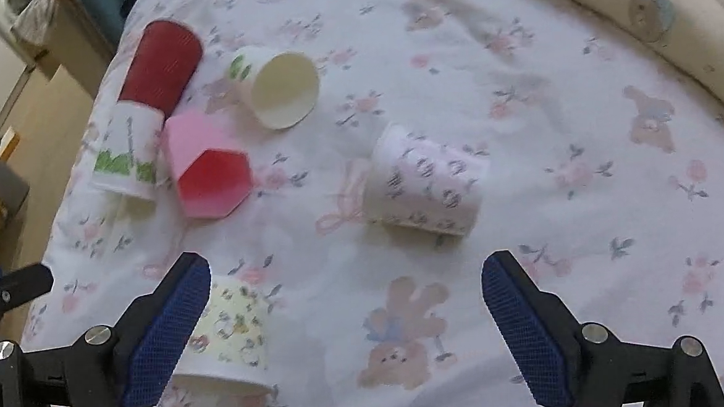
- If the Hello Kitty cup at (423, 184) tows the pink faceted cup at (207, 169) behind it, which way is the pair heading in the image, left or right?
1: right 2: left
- 1
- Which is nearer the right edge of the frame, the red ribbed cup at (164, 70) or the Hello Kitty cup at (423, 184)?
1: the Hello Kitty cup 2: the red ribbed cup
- 1
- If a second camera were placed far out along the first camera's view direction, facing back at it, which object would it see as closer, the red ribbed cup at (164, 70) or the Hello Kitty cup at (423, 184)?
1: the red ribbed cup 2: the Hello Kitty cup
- 1
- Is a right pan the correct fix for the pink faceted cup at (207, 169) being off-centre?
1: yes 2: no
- 2
